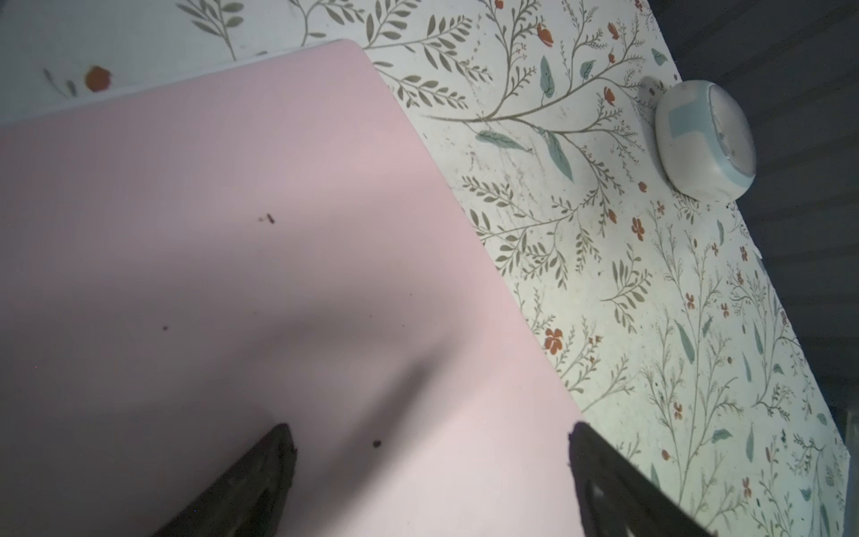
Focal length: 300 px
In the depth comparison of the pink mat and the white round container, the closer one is the pink mat.
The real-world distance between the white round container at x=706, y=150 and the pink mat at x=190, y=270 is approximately 33.7 centimeters.
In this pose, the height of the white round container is 4.1 centimeters.
